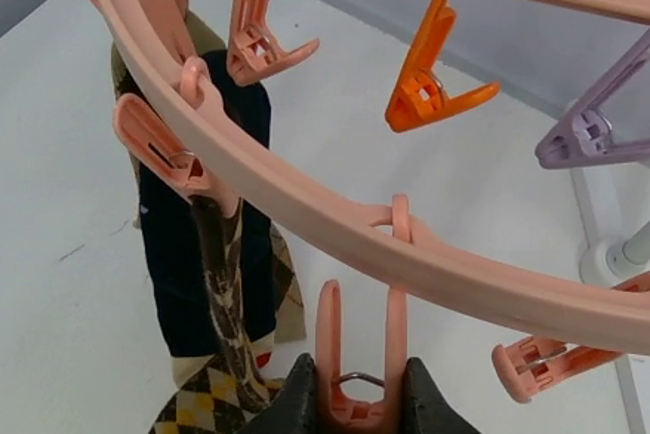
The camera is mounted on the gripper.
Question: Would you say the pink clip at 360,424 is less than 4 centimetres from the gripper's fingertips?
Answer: Yes.

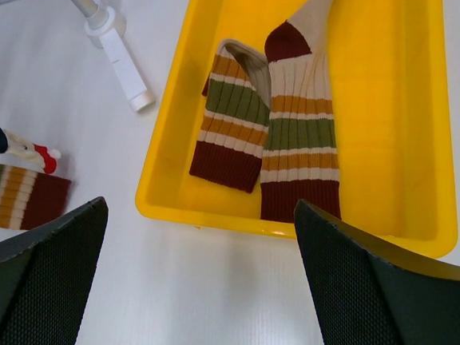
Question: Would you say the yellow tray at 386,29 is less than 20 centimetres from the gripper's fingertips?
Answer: No.

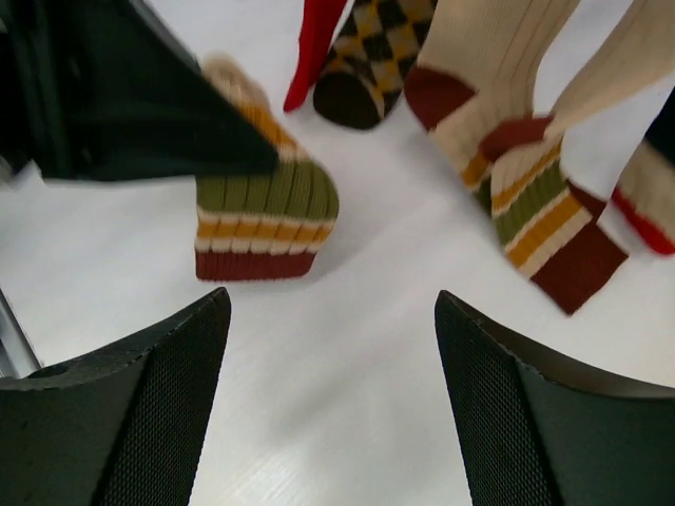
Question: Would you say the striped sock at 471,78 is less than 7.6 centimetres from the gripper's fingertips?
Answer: No.

